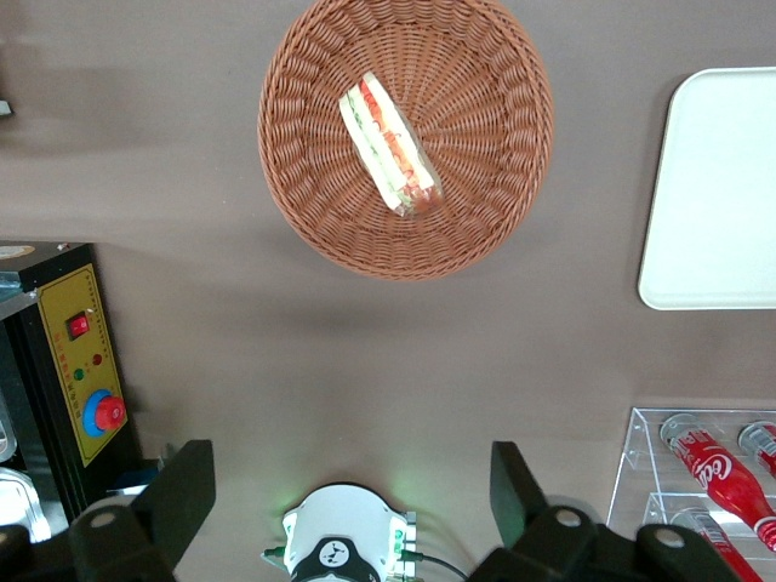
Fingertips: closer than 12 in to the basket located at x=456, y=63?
nope
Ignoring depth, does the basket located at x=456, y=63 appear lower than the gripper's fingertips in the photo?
nope
